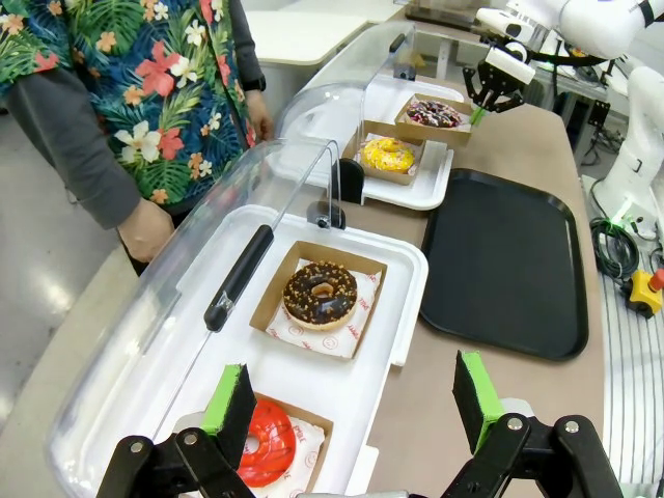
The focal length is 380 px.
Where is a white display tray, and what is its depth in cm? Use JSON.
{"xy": [162, 386], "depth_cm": 40.6}
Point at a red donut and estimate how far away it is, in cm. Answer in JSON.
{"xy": [264, 466], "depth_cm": 33.0}
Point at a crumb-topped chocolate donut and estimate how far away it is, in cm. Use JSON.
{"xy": [322, 291], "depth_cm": 47.1}
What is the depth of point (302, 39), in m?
1.26
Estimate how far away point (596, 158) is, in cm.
209.2
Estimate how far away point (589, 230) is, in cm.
57.7
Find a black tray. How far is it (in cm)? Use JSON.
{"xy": [505, 284], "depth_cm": 50.7}
